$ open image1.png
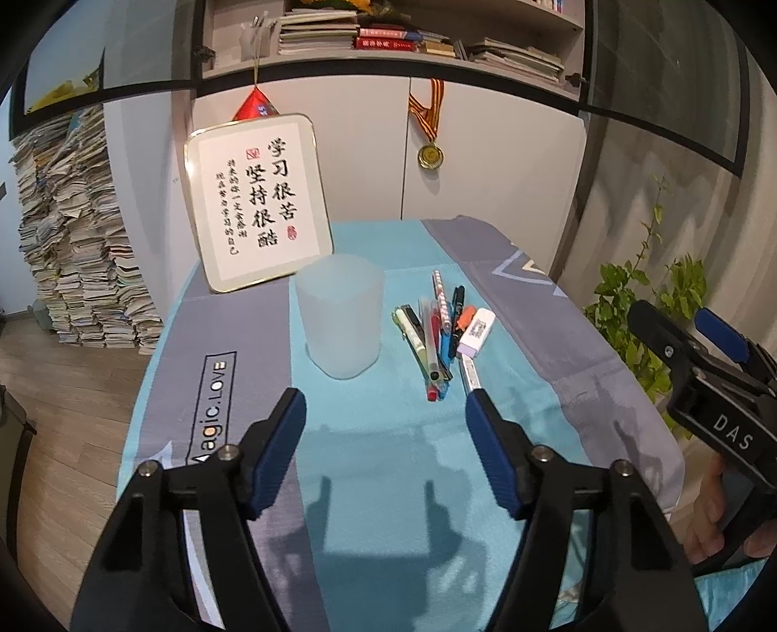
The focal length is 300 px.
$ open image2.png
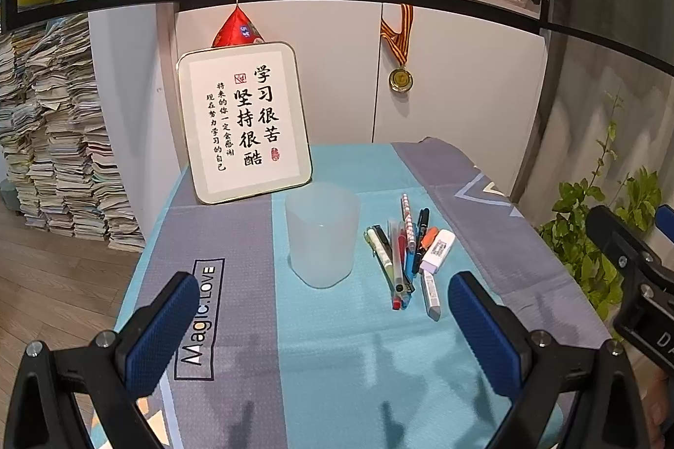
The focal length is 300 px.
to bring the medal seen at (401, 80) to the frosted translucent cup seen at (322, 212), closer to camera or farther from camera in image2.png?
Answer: Closer.
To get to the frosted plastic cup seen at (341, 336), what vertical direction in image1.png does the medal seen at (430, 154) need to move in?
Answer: Down.
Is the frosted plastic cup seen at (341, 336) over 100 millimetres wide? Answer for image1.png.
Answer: No.
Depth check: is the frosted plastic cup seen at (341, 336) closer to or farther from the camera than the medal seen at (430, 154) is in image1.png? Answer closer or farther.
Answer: Closer.
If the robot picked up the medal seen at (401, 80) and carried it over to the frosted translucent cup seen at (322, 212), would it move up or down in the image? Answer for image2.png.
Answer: Down.
